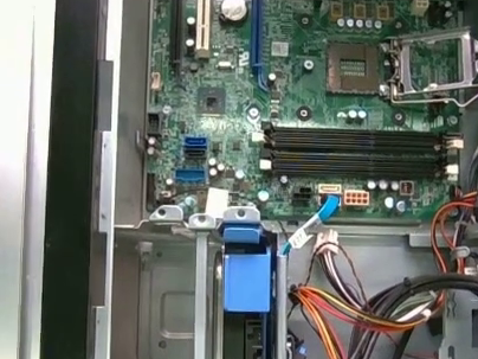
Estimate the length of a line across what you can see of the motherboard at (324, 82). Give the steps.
Actual size ≈ 24.2 cm
Opposite edges: (149, 82), (467, 82)
Apparent size = 467 − 149 = 318 px
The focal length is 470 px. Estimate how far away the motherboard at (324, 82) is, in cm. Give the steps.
Distance = focal length × actual size ÷ apparent size = 470 × 24.2 ÷ 318 = 35.8 cm
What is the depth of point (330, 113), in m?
0.37
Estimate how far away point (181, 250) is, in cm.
36.5
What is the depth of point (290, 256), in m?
0.37
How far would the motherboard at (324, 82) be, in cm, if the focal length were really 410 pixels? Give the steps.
Distance = focal length × actual size ÷ apparent size = 410 × 24.2 ÷ 318 = 31.2 cm
